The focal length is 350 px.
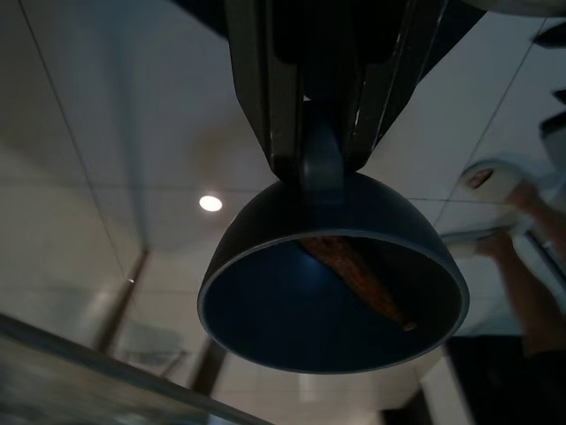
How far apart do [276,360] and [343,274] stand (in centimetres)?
4.6

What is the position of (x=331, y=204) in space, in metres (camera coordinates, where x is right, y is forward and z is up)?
(0.012, 0.083, 0.003)

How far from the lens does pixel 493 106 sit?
89.3cm

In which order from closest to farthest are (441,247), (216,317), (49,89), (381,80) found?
(381,80)
(441,247)
(216,317)
(49,89)

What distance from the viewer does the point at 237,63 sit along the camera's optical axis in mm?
66

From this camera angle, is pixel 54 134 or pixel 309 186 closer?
pixel 309 186

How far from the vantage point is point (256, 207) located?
0.095 m

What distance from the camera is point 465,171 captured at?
1045 millimetres

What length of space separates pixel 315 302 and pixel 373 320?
2.8 centimetres

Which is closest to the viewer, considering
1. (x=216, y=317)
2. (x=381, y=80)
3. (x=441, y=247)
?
(x=381, y=80)

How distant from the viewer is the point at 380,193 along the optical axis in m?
0.092

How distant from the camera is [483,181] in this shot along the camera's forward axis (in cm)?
107.7

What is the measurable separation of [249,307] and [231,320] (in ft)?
0.048

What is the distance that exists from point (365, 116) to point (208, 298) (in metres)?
0.079

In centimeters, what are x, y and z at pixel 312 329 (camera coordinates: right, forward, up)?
(1.5, 16.2, -5.2)

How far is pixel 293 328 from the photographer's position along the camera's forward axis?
0.526 ft

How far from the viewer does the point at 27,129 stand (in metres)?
0.891

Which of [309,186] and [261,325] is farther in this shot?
[261,325]

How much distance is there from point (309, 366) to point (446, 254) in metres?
0.086

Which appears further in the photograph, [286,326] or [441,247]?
[286,326]

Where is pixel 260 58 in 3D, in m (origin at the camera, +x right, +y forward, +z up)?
(-0.004, 0.062, 0.029)

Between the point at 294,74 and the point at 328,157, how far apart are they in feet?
0.067

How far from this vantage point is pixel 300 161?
0.078 metres
